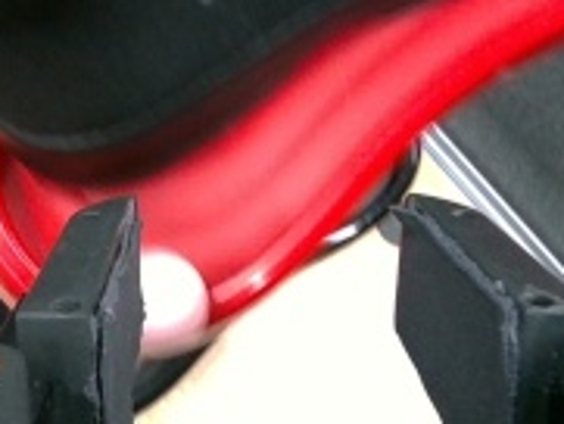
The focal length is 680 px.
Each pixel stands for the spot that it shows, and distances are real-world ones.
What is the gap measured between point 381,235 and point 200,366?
8.44 inches

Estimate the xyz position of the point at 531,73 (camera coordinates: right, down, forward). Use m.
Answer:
(0.655, -0.369, 1.861)

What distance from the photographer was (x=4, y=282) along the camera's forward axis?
214 mm

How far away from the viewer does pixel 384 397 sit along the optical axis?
582mm

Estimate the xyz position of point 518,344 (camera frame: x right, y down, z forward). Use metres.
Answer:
(0.025, 0.014, 0.074)

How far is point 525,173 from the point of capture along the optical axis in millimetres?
1711

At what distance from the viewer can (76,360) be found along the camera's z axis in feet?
0.231

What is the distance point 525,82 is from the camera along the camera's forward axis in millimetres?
1838

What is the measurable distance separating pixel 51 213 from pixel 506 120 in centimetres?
168.2

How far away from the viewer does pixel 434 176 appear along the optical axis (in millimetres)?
679

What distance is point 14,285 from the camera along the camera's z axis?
8.36 inches

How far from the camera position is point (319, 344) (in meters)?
0.581

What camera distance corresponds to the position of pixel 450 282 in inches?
3.46

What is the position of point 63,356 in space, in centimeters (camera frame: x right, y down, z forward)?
(-2.3, 1.5, 7.0)

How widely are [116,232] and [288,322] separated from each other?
49.8 cm

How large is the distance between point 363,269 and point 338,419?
0.135 m
